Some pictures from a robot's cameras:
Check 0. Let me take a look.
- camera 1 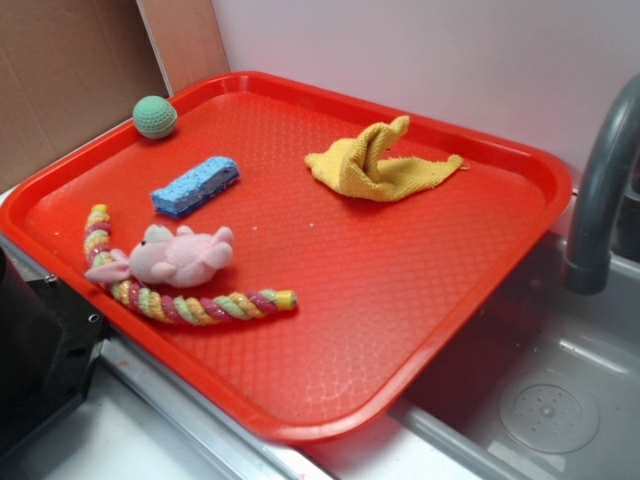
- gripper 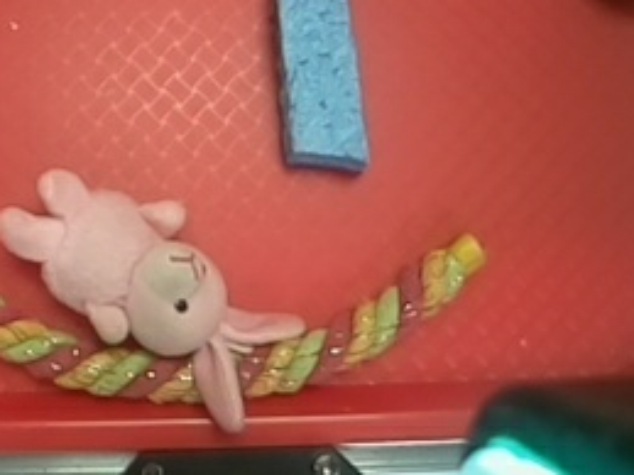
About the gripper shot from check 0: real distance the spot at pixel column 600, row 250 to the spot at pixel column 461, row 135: 0.060m
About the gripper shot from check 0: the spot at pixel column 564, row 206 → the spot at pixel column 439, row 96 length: 0.056m
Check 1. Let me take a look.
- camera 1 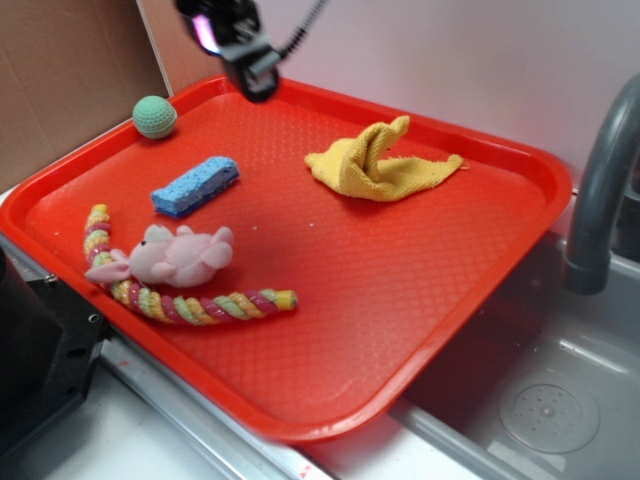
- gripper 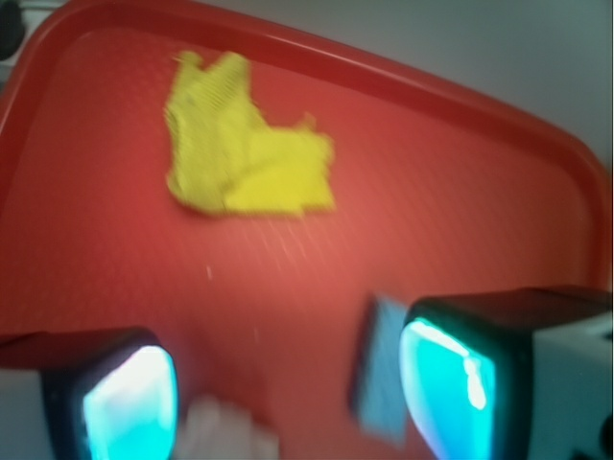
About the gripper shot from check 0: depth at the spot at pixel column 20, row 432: 0.234m
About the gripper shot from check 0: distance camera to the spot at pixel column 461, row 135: 0.280m
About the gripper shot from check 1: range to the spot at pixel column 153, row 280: 0.159m
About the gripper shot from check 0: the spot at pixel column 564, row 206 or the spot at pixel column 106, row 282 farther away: the spot at pixel column 564, row 206
